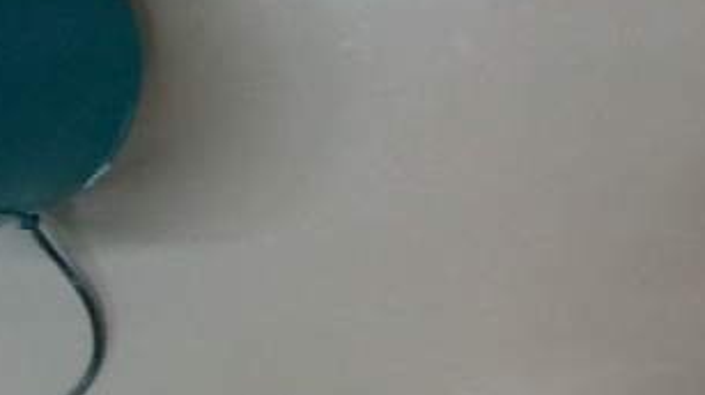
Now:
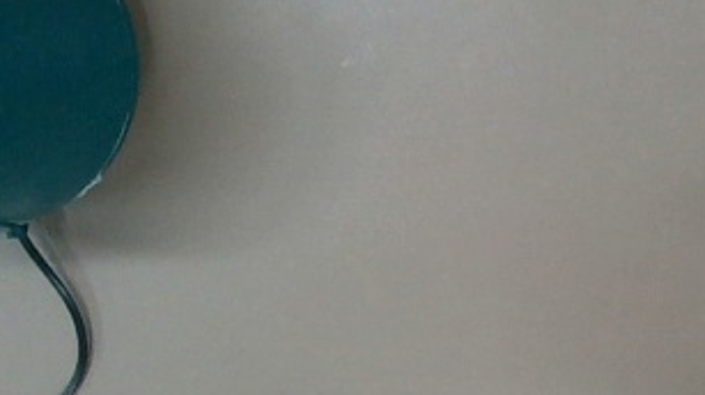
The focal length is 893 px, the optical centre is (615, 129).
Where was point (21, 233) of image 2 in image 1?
[32, 223]
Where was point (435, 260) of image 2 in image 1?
[440, 239]
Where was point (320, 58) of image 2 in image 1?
[319, 41]
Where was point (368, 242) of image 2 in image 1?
[373, 222]
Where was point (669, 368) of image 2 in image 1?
[677, 339]
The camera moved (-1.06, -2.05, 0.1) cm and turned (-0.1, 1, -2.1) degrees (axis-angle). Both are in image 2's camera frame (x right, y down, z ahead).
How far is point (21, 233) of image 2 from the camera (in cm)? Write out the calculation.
Match in image 1: (32, 223)
Lens distortion: too large to triangulate
Estimated depth ≈ 60.6 cm
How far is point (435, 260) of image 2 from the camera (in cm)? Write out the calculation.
Match in image 1: (440, 239)
Lens distortion: small
Without the rotation = (440, 239) rotated by (0.1, -1, 2.1) degrees = (420, 231)
Disparity in y = 231 − 260 = -29 px
Pixels from centre = 231 − 129 = 102 px
Depth = (focal length × move down − pixels from centre × move ahead) / disparity = (893 × (-2.05) − 102 × 0.1) / (-29) = (-1830.65 − 10.2) / (-29) = -1840.85 / (-29) = 63.5 cm
